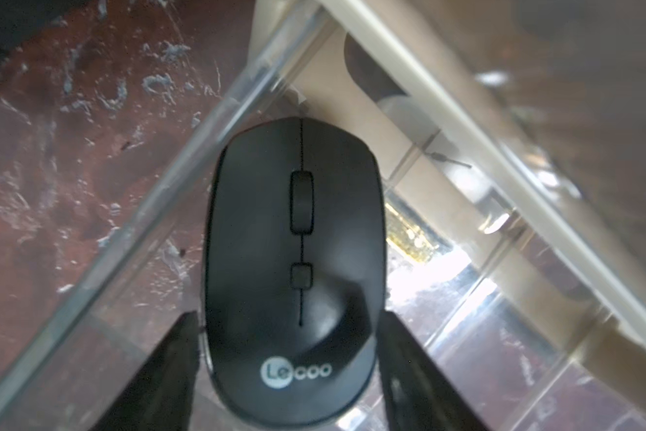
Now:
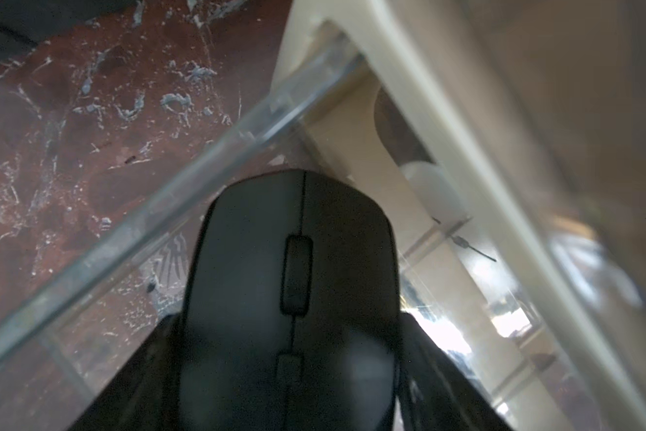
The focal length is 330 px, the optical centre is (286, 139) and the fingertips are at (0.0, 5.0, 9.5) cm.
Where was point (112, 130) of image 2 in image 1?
[102, 121]
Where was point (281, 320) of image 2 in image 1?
[292, 241]
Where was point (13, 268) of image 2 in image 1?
[37, 267]
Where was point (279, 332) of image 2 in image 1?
[291, 251]
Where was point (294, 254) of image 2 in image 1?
[298, 186]
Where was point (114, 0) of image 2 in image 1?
out of view
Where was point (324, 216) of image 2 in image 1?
[317, 151]
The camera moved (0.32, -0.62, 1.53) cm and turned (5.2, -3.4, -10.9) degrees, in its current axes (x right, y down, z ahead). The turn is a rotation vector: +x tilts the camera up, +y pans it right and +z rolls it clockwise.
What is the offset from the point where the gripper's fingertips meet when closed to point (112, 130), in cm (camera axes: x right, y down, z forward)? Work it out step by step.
Same point in image 1: (102, 121)
Lens distortion: small
With the camera's turn undone = (102, 121) rotated by (-5.2, 3.4, 10.9) degrees = (131, 119)
Parallax in x = 131 - 112 = 19 px
Pixels from centre = 131 - 286 = -155 px
Depth = (focal length × move right - pixels from centre × move ahead) / parallax = (330 × 0.32 - (-155) × 1.53) / 19 = (105.6 - (-237.15)) / 19 = 342.75 / 19 = 18.0 cm
Right of the camera = (x - centre x) × depth / focal length = (112 - 286) × 18.0 / 330 = -9.5 cm
Down from the camera = (y - centre y) × depth / focal length = (130 - 139) × 18.0 / 330 = -0.5 cm
Offset = (right, down, depth) - fingertips = (-9.5, -0.5, 18.0) - (0.0, 5.0, 9.5) = (-9.5, -5.5, 8.5) cm
Is that point where the fingertips would close? no
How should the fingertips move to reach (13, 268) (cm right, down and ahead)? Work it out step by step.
Same point in image 1: (37, 267)
Lens distortion: small, but non-square pixels can throw off triangulation
Depth by eye ≈ 17.9 cm
Right of the camera ≈ -14.9 cm
Down from the camera ≈ 6.6 cm
Offset = (right, down, depth) - fingertips = (-14.9, 6.6, 17.9) - (0.0, 5.0, 9.5) = (-14.9, 1.6, 8.4) cm
Is that point where the fingertips would close? no
